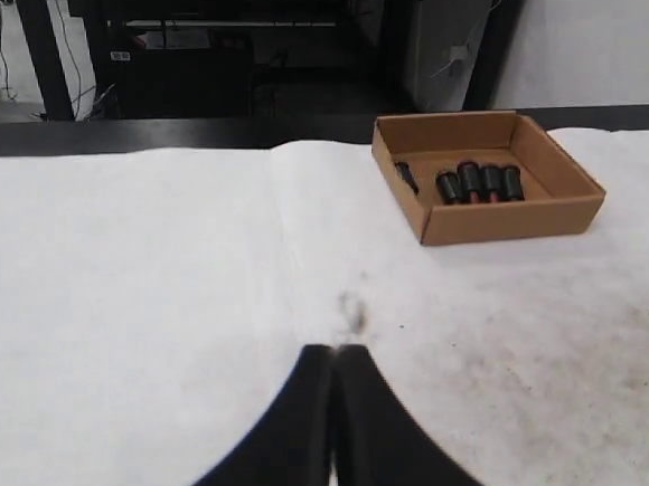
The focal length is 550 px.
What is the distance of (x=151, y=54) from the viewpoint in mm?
1576

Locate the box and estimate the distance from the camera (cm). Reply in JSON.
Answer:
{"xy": [547, 201], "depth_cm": 44.4}

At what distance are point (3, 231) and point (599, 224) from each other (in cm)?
49.2

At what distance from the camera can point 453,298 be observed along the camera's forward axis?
1.330ft

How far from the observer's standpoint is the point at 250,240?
1.435 feet

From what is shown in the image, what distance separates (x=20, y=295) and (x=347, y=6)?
8.251 feet

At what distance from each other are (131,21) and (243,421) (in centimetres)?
180.4

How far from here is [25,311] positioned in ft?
1.200

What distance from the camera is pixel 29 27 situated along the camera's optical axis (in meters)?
1.168

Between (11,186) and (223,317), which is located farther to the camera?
(11,186)

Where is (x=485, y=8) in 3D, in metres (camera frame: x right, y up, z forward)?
(0.413, 0.606, 1.417)

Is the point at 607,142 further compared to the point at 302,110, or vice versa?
the point at 302,110

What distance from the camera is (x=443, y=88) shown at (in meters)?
1.711

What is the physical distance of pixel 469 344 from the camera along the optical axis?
373 mm

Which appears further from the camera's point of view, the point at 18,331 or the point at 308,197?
the point at 308,197

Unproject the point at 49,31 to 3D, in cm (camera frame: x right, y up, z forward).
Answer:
(-59.0, 45.5, 118.7)

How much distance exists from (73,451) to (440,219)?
0.949ft

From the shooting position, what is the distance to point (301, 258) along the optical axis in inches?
16.78
